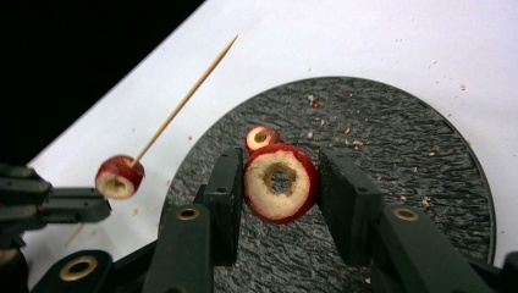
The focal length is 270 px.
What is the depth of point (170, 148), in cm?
29.2
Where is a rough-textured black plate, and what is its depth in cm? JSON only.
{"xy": [372, 121], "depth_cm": 18.9}
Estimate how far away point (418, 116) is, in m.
0.17
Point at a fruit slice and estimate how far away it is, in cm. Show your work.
Location: (279, 204)
Edge pixels: (280, 143), (280, 222)
Size in pixels = 222 - 143 = 79 px
Real size ~ 2.8 cm
Depth = focal length * real size / size in pixels = 270 * 2.8 / 79 = 9.6 cm
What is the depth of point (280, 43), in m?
0.32
